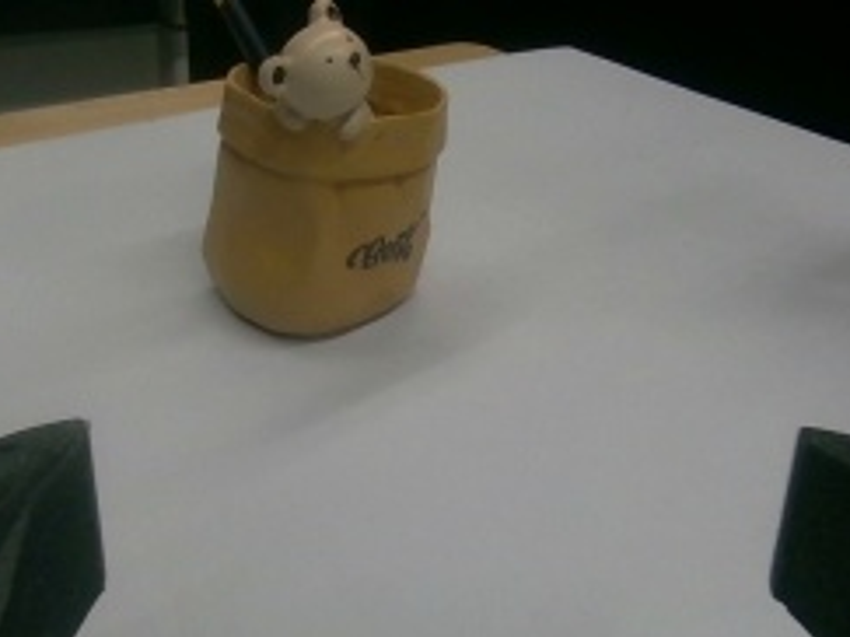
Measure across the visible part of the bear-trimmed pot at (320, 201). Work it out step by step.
Real span ~ 7.5 cm
Edge pixels: (214, 182), (429, 210)
Span in the image = sqrt((429 - 214)**2 + (210 - 182)**2) = 217 px
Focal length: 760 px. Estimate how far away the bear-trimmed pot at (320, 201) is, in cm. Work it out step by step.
Depth = focal length * real span / span in the image = 760 * 7.5 / 217 = 26.3 cm
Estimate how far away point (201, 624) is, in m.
0.180
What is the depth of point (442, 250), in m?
0.341
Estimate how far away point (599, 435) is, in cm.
25.1
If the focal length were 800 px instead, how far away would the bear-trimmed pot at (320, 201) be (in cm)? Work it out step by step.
Depth = focal length * real span / span in the image = 800 * 7.5 / 217 = 27.6 cm
